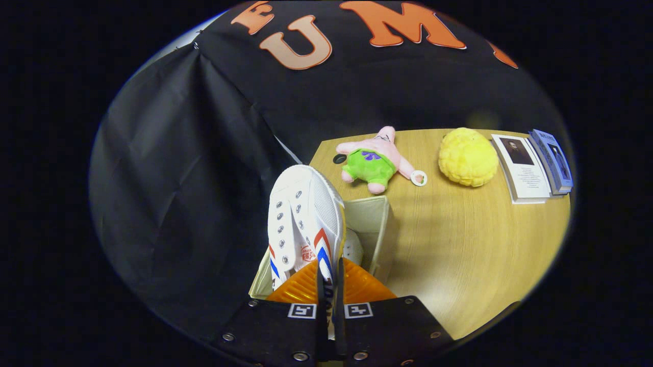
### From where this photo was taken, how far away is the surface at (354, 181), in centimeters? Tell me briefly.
Estimated at 53.7cm.

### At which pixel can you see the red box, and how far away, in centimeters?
I can't tell, because I don't see any red box.

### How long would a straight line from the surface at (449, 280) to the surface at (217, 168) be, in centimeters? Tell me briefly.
Close to 97.1cm.

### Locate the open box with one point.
(375, 219)

